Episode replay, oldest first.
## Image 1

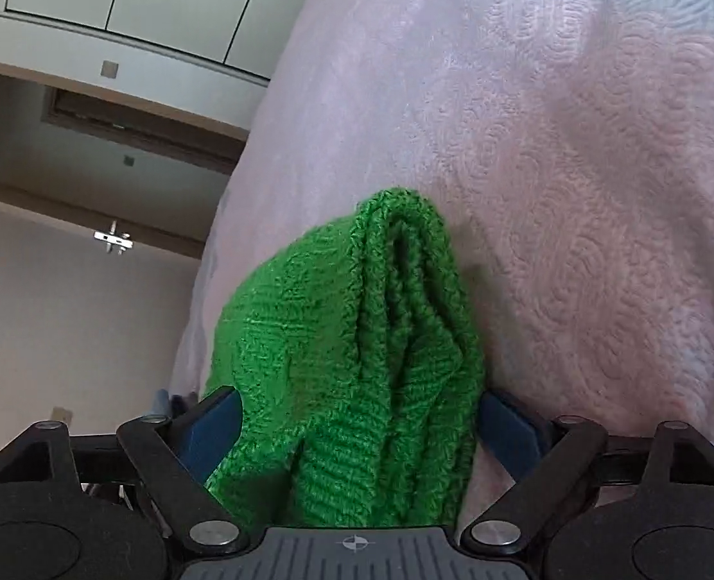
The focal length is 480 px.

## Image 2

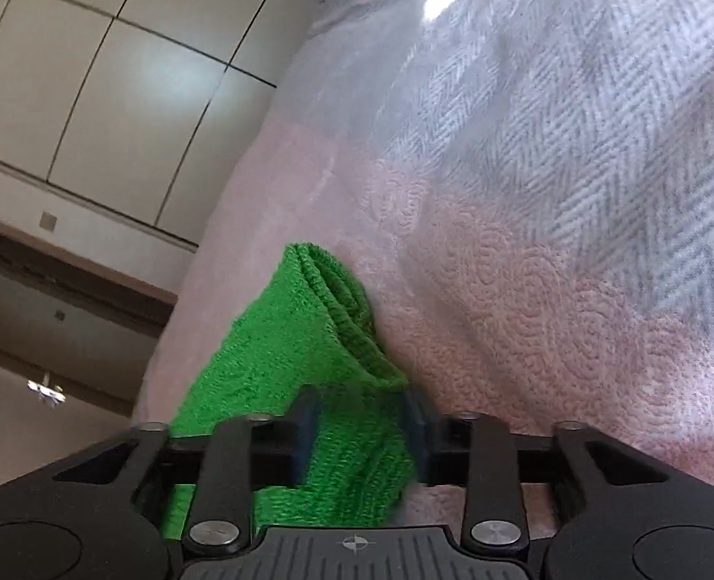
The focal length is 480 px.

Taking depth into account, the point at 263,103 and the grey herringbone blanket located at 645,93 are two hundred twenty-five centimetres apart.
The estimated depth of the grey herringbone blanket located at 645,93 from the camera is twelve centimetres.
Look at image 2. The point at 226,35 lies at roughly one hundred ninety-seven centimetres from the camera.
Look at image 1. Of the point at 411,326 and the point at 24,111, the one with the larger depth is the point at 24,111.
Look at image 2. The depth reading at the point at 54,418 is two hundred twenty-three centimetres.
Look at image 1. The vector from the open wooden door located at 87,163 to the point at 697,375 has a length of three hundred eighty-four centimetres.
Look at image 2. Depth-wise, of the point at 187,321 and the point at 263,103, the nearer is the point at 187,321.
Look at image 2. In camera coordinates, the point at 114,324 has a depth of three hundred twenty-six centimetres.
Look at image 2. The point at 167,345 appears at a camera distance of one hundred thirty centimetres.
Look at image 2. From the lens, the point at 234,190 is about one hundred ten centimetres away.
